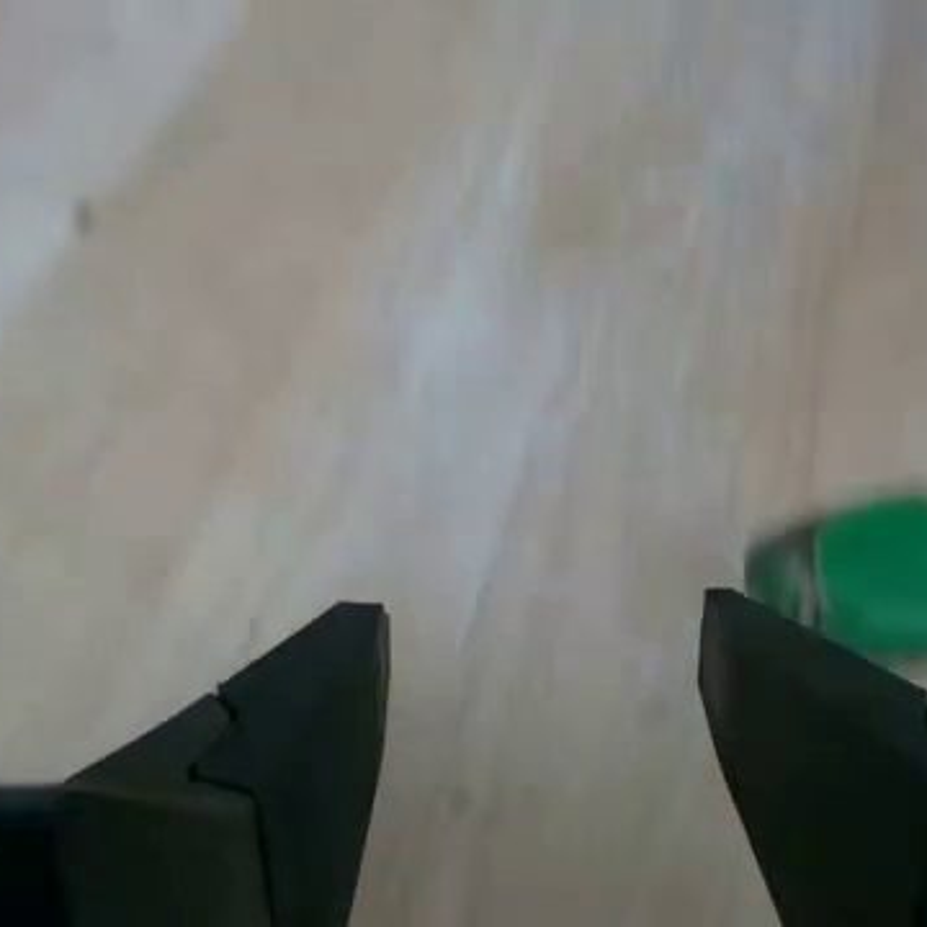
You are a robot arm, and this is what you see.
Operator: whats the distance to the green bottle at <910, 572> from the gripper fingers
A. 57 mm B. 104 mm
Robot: A.
